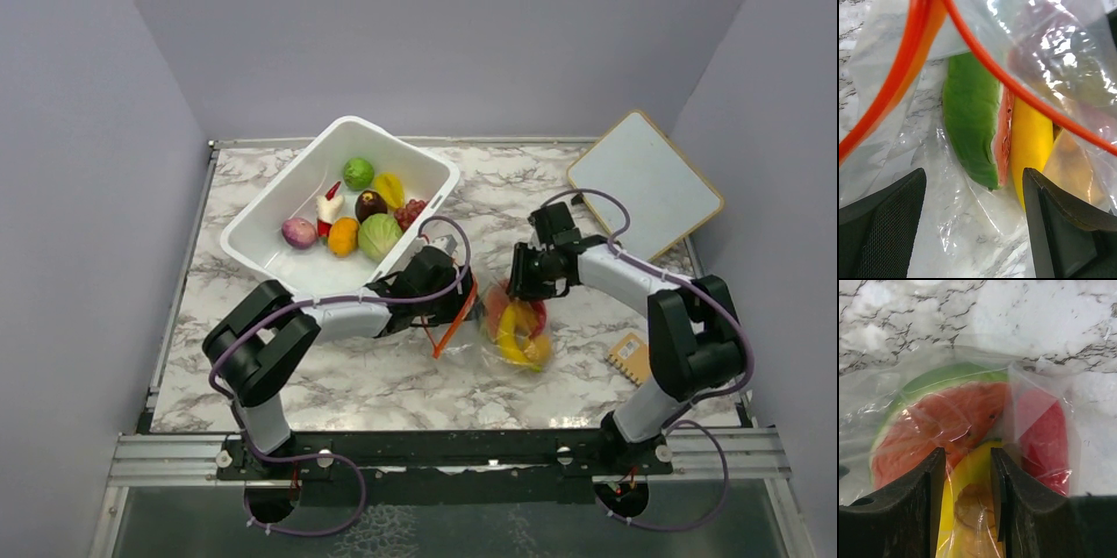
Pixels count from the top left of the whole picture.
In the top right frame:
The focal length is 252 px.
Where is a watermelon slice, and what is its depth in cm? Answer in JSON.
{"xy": [976, 121], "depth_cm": 16.0}
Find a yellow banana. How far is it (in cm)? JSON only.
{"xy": [1033, 144], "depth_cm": 20.1}
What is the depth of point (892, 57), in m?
0.146
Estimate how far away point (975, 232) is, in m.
0.218
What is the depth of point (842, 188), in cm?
14.3
